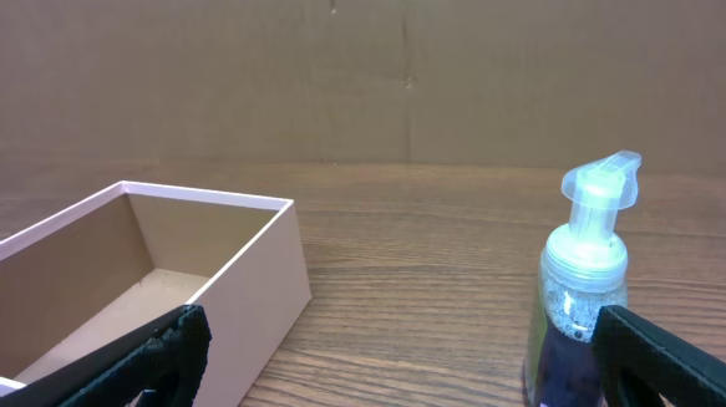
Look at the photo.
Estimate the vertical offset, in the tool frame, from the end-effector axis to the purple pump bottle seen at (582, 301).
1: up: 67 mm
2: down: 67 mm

2

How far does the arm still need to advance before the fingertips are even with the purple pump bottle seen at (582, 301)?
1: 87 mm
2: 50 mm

1

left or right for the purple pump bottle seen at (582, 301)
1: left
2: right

2

